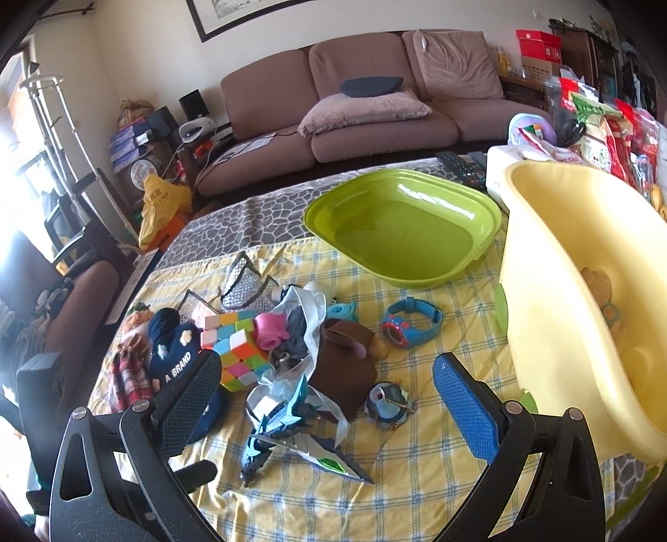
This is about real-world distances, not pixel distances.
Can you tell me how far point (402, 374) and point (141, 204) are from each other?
1911mm

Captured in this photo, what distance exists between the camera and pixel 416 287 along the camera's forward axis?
0.262 metres

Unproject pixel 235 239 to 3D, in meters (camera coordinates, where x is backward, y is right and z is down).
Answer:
(-0.507, -0.190, -0.078)

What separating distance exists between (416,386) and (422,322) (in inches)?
2.90

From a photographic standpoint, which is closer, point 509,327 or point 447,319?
point 509,327

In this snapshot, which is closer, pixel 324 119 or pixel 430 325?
pixel 430 325

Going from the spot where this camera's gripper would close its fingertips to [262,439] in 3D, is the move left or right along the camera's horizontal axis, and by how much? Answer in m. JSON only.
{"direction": "left", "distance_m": 0.053}

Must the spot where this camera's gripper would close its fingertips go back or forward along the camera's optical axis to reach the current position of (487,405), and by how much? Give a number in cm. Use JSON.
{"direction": "back", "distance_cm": 6.3}

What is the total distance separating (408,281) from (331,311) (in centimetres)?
8.6

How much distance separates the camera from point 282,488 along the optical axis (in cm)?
17.0

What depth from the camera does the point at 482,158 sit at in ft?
1.543

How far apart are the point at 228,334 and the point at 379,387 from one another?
14.2cm

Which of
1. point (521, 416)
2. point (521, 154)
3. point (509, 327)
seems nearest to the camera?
point (521, 416)

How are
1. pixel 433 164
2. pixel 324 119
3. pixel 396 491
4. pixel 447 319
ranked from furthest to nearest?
pixel 324 119 → pixel 433 164 → pixel 447 319 → pixel 396 491

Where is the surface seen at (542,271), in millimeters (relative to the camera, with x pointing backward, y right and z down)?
(-118, 135, -4)

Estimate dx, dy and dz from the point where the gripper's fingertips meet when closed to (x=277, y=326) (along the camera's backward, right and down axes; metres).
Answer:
(-0.102, -0.046, 0.009)

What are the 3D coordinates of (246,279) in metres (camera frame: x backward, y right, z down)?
(-0.299, -0.097, 0.003)

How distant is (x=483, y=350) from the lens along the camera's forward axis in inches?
8.41

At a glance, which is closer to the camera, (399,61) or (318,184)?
(318,184)

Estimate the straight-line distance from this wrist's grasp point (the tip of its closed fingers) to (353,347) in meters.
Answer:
0.101

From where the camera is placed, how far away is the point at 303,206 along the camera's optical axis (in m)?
0.520

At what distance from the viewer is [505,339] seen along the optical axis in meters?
0.213

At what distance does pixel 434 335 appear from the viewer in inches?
9.36

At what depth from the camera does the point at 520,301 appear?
6.39 inches

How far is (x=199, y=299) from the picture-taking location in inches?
14.08

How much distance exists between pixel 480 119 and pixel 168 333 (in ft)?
4.193

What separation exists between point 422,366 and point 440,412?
0.051 meters
